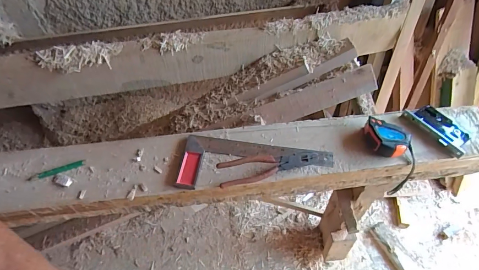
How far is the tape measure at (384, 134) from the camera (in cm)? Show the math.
Opposite edges: (363, 127), (410, 145)
Actual size parallel to the image plane ≈ 10.0 cm
Apparent size = √((410 − 363)² + (145 − 127)²) = 50 px
Focal length ≈ 320 px
Distance from the camera = focal length × actual size ÷ apparent size = 320 × 10.0 ÷ 50 = 64.0 cm
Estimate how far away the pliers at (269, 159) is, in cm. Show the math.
Opposite edges: (221, 168), (312, 152)
Actual size parallel to the image plane ≈ 18.0 cm
Apparent size = √((312 − 221)² + (168 − 152)²) = 92 px
Distance from the camera = focal length × actual size ÷ apparent size = 320 × 18.0 ÷ 92 = 62.6 cm
